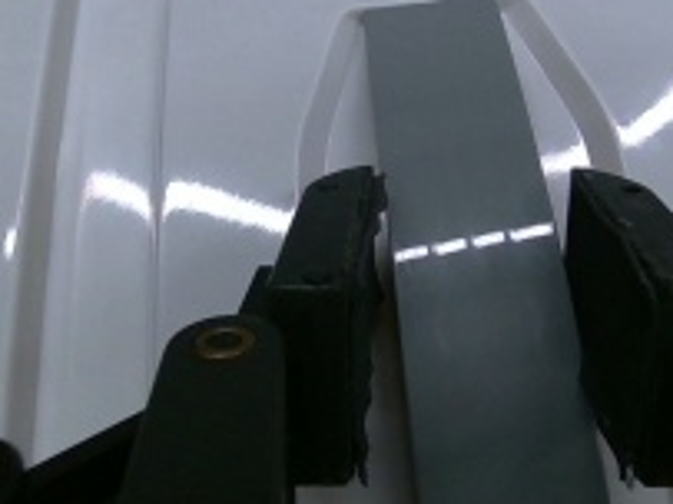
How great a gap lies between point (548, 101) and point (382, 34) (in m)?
0.03

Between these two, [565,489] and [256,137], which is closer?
[565,489]

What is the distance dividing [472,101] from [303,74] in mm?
38

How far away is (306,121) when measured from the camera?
0.425 ft

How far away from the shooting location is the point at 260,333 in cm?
7.2

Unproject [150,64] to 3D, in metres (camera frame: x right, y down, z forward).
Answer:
(-0.034, -0.035, 0.135)

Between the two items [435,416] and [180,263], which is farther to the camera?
[180,263]

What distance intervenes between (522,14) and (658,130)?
0.03 meters

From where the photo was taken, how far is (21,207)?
4.99 inches

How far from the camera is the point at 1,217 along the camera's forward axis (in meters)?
0.13

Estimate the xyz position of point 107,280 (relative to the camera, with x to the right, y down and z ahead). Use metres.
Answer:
(-0.037, 0.004, 0.123)

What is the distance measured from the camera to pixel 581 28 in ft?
0.42

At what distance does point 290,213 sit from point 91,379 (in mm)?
41

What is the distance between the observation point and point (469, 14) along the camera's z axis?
0.412 feet

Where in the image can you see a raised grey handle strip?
[459,130]

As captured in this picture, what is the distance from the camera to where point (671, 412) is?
73mm

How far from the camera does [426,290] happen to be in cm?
9.3
